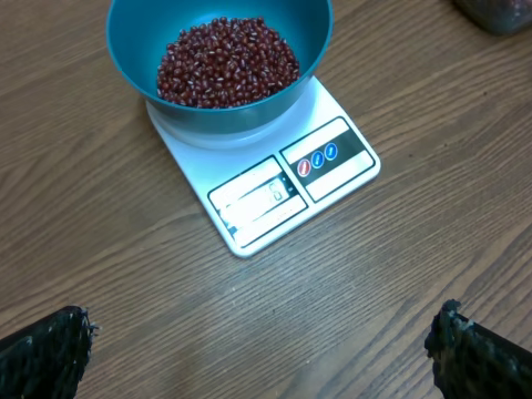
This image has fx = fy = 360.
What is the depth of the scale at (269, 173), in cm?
32.7
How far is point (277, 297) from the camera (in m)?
0.293
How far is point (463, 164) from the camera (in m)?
0.332
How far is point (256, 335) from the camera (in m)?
0.283
